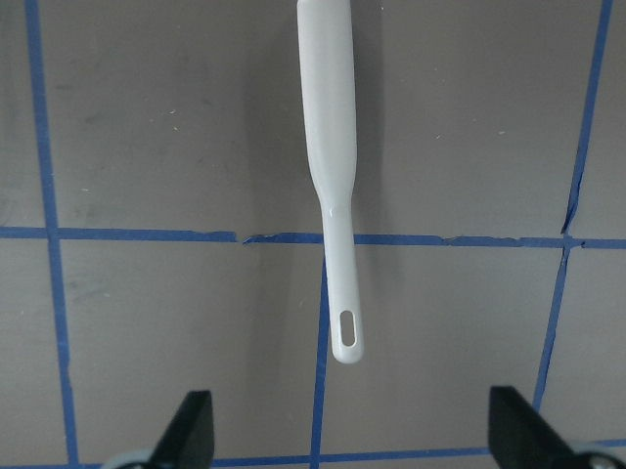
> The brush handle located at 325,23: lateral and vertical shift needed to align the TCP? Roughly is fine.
You'd go 1 cm to the left and 19 cm up.
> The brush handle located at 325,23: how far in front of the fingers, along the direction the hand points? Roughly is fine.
Approx. 18 cm.
